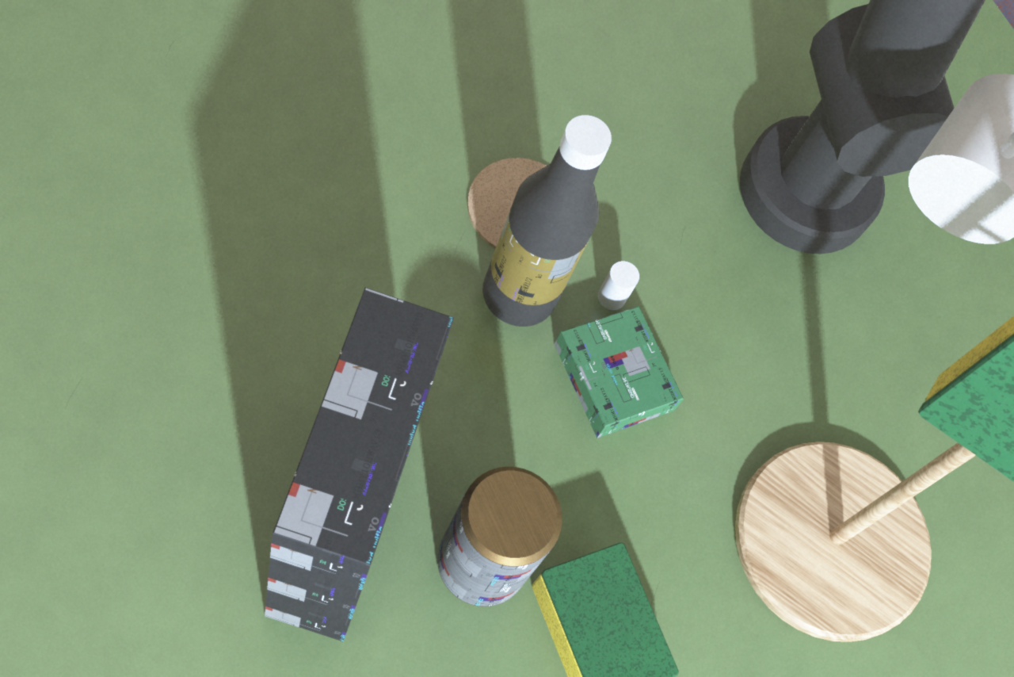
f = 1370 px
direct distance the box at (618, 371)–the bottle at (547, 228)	15.4 cm
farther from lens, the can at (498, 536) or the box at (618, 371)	the box
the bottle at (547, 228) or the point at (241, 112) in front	the bottle at (547, 228)
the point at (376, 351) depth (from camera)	80.7 cm
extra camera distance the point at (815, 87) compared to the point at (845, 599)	20.4 cm
